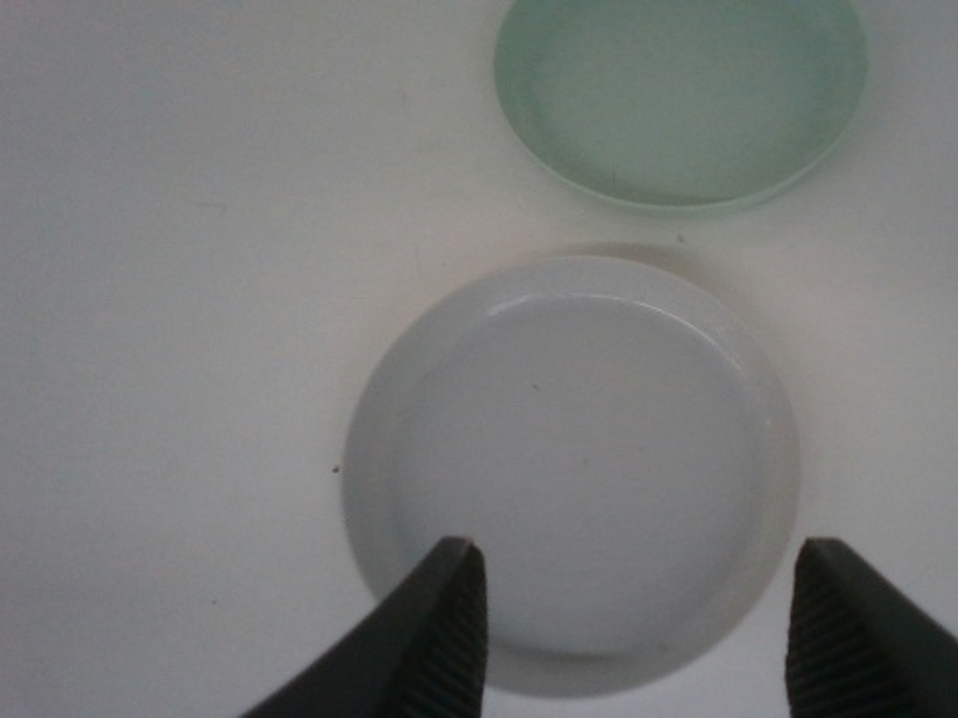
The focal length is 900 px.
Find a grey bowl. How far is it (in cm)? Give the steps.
Location: (569, 469)
Opposite edges: (398, 339), (753, 601)
Apparent size = sqrt((753 - 398)^2 + (601 - 339)^2) = 441 px
True size ≈ 18.5 cm
Depth = focal length * true size / apparent size = 900 * 18.5 / 441 = 37.8 cm
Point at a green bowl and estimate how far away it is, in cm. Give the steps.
Location: (681, 90)
Opposite edges: (503, 107), (855, 107)
Apparent size = 855 - 503 = 352 px
True size ≈ 17.0 cm
Depth = focal length * true size / apparent size = 900 * 17.0 / 352 = 43.5 cm
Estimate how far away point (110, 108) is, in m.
0.478
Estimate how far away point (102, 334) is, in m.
0.420
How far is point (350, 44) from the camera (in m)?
0.485
